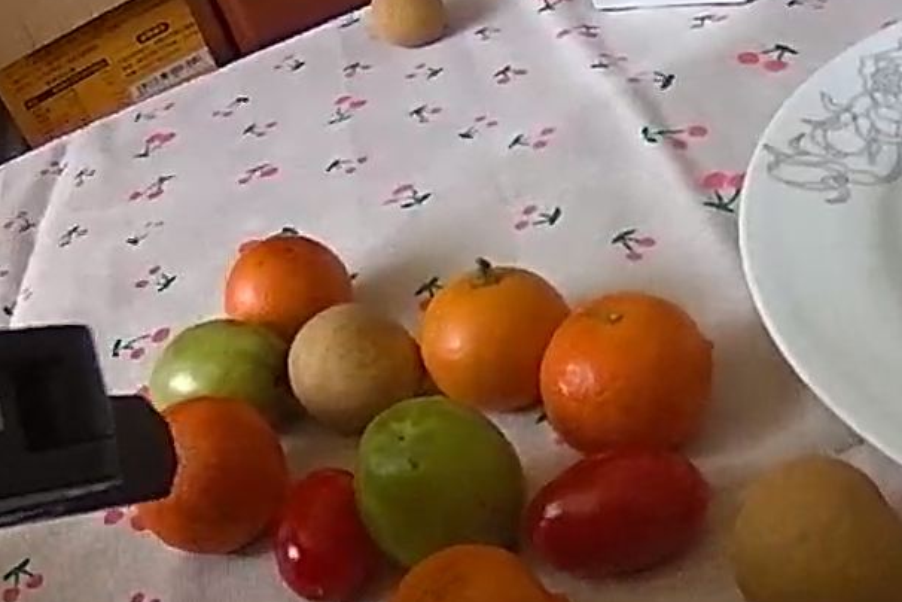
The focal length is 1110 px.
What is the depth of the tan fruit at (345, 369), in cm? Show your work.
Physical span: about 2.6 cm
Opposite edges: (298, 402), (402, 330)
Span in pixels = sqrt((402 - 298)^2 + (402 - 330)^2) = 126 px
Distance from the camera = focal length * physical span / span in pixels = 1110 * 2.6 / 126 = 22.9 cm
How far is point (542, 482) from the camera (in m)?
0.210
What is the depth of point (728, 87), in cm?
29.6
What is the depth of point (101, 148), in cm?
39.1
